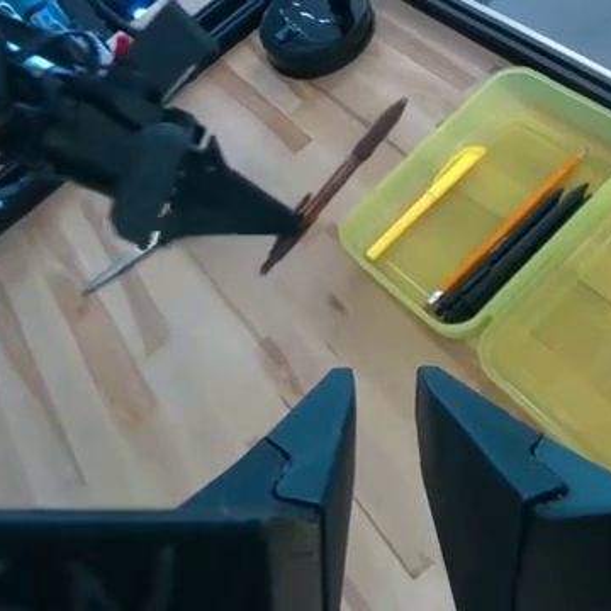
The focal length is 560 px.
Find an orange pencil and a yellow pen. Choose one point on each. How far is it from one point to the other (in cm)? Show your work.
Orange pencil: pixel (571, 163), depth ≈ 44.4 cm
Yellow pen: pixel (457, 167), depth ≈ 47.0 cm
Offset across the image ≈ 8.7 cm
Depth offset = 47.0 - 44.4 = 2.6 cm
Total distance = sqrt(offset across the image^2 + depth offset^2) = sqrt(8.7^2 + 2.6^2) = 9.1 cm
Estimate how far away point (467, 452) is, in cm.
7.8
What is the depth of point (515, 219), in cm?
43.8
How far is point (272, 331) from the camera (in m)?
0.472
